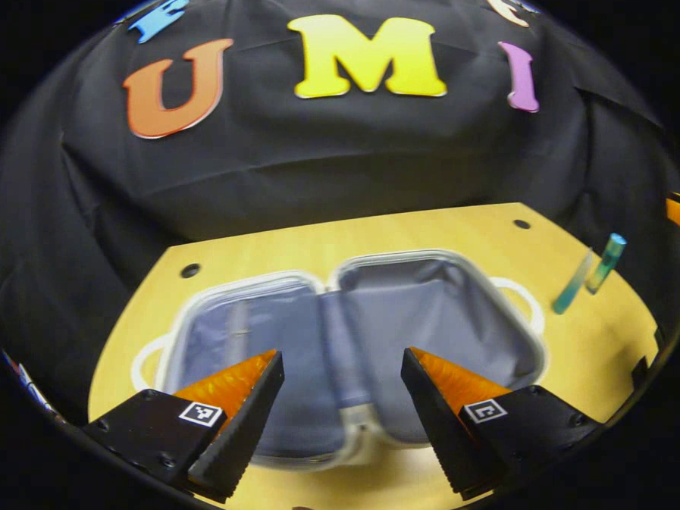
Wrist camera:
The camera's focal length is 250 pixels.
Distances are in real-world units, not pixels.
The point at (412,107) lies at a distance from the point at (428,323) of about 18.6 in.
Measured from the camera, the point at (378,189) is 20.2 in away.
Comparing the point at (265,89) and the point at (248,336), the smaller distance from the camera belongs to the point at (248,336).
From the viewpoint of this photo, the point at (155,315) is 12.2 in away.
The straight-line distance between the point at (155,315) and the point at (248,336) is 8.5 in.
